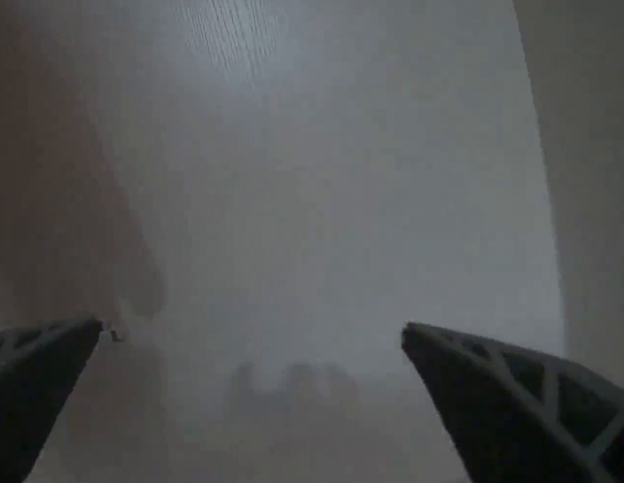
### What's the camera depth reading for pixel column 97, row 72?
453 millimetres.

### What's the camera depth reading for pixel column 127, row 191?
482 millimetres.

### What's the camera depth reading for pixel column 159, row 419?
541 millimetres.

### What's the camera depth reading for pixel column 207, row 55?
464 millimetres.

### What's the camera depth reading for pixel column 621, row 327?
468 millimetres.

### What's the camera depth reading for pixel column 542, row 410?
76 millimetres.

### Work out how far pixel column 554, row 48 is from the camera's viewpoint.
458 millimetres.

